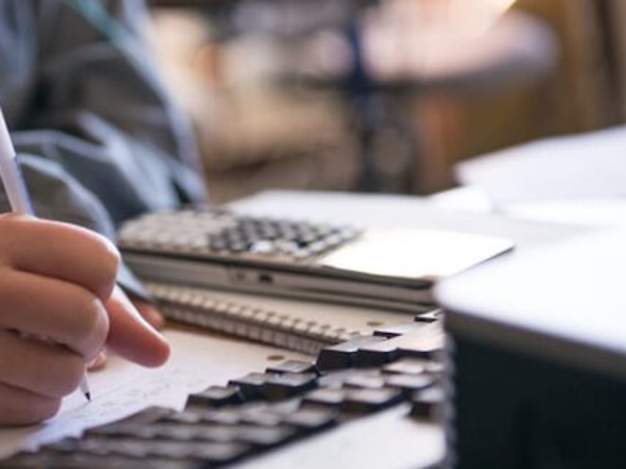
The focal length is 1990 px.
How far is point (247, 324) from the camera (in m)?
0.862
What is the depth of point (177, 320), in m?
0.911
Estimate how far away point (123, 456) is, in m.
0.624
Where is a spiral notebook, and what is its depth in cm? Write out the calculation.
Pixel: (270, 317)
Endpoints: (157, 303), (412, 320)
Size in pixels = √((412 - 157)² + (320 - 303)²) = 256 px
Physical size ≈ 11.0 cm
Distance from the camera = focal length × physical size / size in pixels = 1990 × 11.0 / 256 = 85.5 cm
